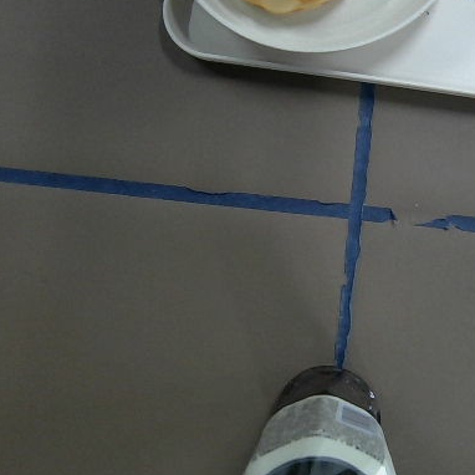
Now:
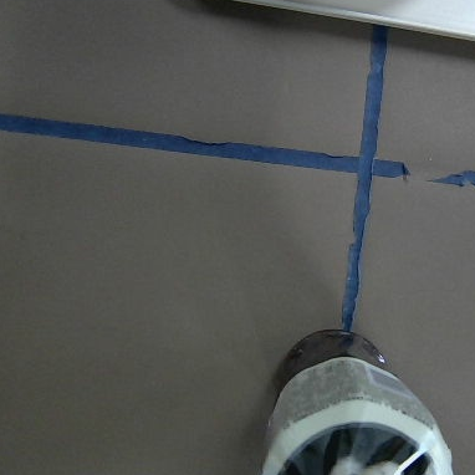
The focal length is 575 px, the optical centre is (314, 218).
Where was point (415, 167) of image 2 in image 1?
[403, 212]
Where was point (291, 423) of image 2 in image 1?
[258, 456]
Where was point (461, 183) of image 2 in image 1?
[446, 227]
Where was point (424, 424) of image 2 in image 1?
[375, 459]
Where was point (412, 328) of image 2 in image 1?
[401, 365]
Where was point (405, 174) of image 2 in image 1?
[393, 219]
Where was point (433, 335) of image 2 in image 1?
[421, 371]
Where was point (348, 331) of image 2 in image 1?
[340, 367]
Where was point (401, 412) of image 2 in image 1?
[354, 447]
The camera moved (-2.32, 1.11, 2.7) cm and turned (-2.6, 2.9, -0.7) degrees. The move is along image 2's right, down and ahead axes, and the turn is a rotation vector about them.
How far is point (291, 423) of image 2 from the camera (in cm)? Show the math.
Match in image 1: (258, 456)
Lens distortion: small
With the camera's turn undone = (258, 456) rotated by (2.6, -2.9, 0.7) degrees = (227, 426)
Shift in x = 227 - 291 = -64 px
Pixels from centre = 227 - 314 = -87 px
Depth = (focal length * move right - pixels from centre * move ahead) / shift = (575 * (-2.32) - (-87) * 2.7) / (-64) = (-1334 - (-234.9)) / (-64) = -1099.1 / (-64) = 17.2 cm
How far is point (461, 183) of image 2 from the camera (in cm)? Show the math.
Match in image 1: (446, 227)
Lens distortion: small
With the camera's turn undone = (446, 227) rotated by (2.6, -2.9, 0.7) degrees = (416, 202)
Shift in x = 416 - 461 = -45 px
Pixels from centre = 416 - 314 = 102 px
Depth = (focal length * move right - pixels from centre * move ahead) / shift = (575 * (-2.32) - 102 * 2.7) / (-45) = (-1334 - 275.4) / (-45) = -1609.4 / (-45) = 35.8 cm
